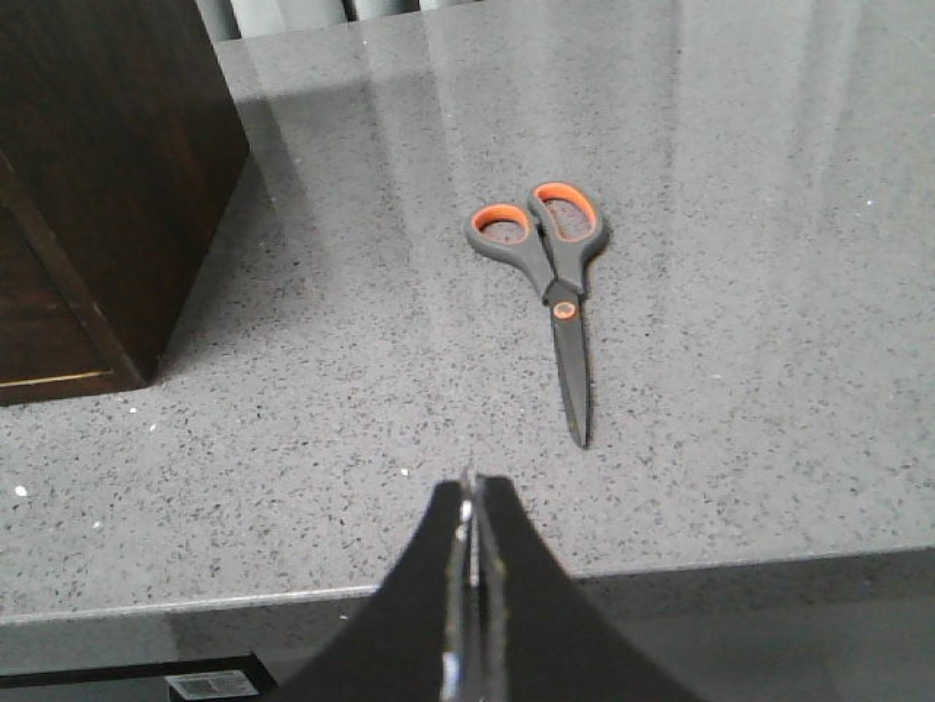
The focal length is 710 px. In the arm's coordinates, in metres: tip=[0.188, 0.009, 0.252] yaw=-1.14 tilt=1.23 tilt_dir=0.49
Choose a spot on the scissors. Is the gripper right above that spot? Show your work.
Scissors: pixel (552, 259)
Where the gripper would land: below the image
Error right in the image ≈ 0.027 m
Error up in the image ≈ 0.255 m
Image right, in the arm's axes = (cos(yaw), sin(yaw)) = (cos(-1.14), sin(-1.14)) = (0.418, -0.909)
Image up, in the arm's axes = (-sin(yaw), cos(yaw)) = (0.909, 0.418)
Move = error right * image right + error up * image up = 0.027 * (0.418, -0.909) + 0.255 * (0.909, 0.418) = (0.243, 0.082) m
New position = tip + move = (0.188, 0.009) + (0.243, 0.082) = (0.431, 0.091) m
Length of the move = sqrt(0.243^2 + 0.082^2) = 0.256 m
Lined up (within 0.02 m)? 0.256 >= 0.02, so no
